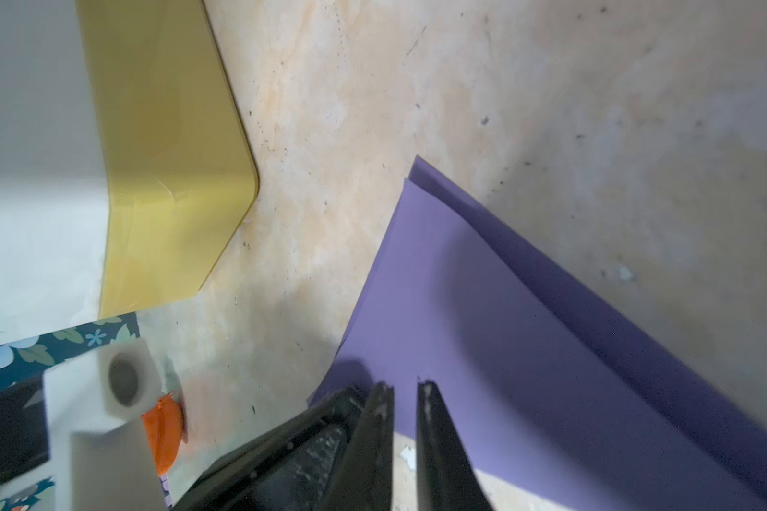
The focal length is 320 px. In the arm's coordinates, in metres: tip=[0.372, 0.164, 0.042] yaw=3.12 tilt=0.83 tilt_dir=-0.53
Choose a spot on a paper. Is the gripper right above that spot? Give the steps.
Paper: pixel (518, 334)
Where the gripper would land: (456, 359)
Gap right in the image ≈ 0.022 m
Gap up in the image ≈ 0.015 m
Image right, in the arm's axes = (cos(yaw), sin(yaw)) = (cos(3.12), sin(3.12)) = (-1.000, 0.022)
Image up, in the arm's axes = (-sin(yaw), cos(yaw)) = (-0.022, -1.000)
Move = gap right · image right + gap up · image up = 0.022 · (-1.000, 0.022) + 0.015 · (-0.022, -1.000) = (-0.022, -0.015) m
New position = tip + move = (0.372, 0.164) + (-0.022, -0.015) = (0.350, 0.149) m
Distance to move = √((-0.022)² + (-0.015)²) = 0.027 m
Lined up (within 0.02 m)? 0.027 ≥ 0.02, so no
